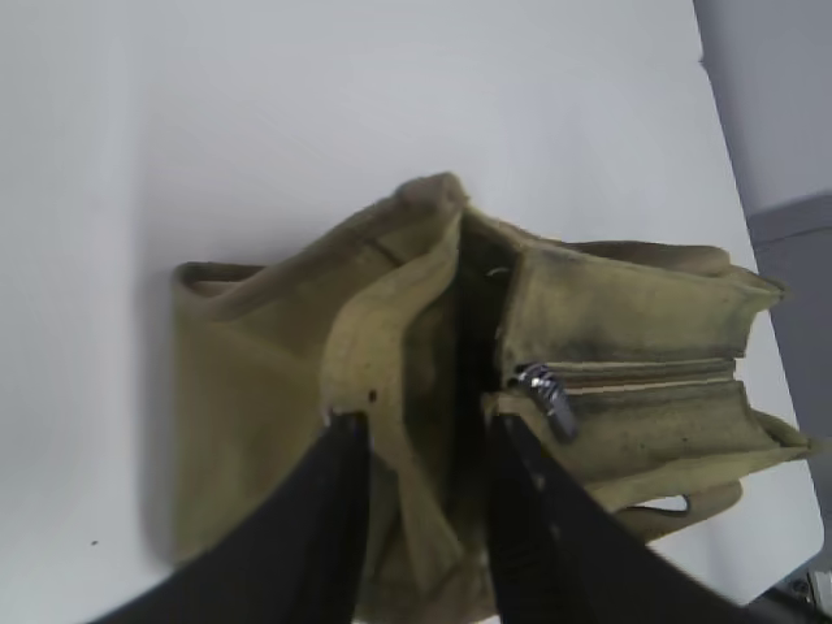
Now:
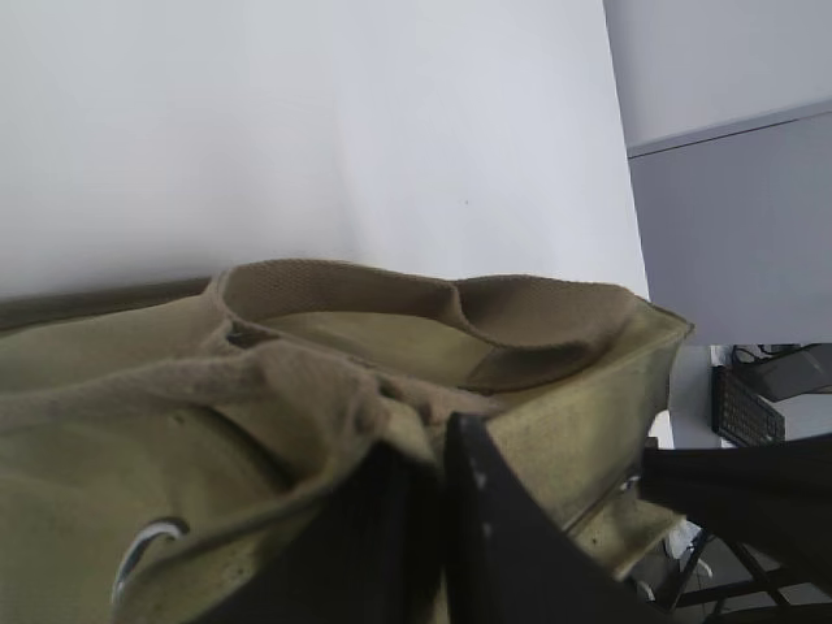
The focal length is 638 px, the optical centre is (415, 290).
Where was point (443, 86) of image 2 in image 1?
[557, 134]
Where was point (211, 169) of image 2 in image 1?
[375, 184]
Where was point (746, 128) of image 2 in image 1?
out of view
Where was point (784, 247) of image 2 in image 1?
out of view
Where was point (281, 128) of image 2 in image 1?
[426, 158]
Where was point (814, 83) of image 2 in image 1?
out of view
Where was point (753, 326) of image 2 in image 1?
out of view
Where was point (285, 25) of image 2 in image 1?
[430, 84]
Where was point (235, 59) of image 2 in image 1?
[394, 107]
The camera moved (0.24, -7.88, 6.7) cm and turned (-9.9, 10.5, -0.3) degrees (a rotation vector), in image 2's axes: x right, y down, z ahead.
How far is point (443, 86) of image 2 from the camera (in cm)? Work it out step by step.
Match in image 1: (557, 134)
Lens distortion: small
With the camera's turn undone = (557, 134) rotated by (9.9, -10.5, 0.3) degrees = (443, 16)
Shift in y = 16 - 86 = -70 px
Pixels from centre = 16 - 290 = -274 px
Depth = (focal length · move down - pixels from centre · move ahead) / shift = (638 · (-7.88) - (-274) · 6.7) / (-70) = (-5027.44 - (-1835.8)) / (-70) = -3191.64 / (-70) = 45.6 cm
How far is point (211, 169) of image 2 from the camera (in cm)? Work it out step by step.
Match in image 1: (375, 184)
Lens distortion: small
With the camera's turn undone = (375, 184) rotated by (9.9, -10.5, 0.3) degrees = (251, 60)
Shift in y = 60 - 169 = -109 px
Pixels from centre = 60 - 290 = -230 px
Depth = (focal length · move down - pixels from centre · move ahead) / shift = (638 · (-7.88) - (-230) · 6.7) / (-109) = (-5027.44 - (-1541)) / (-109) = -3486.44 / (-109) = 32.0 cm
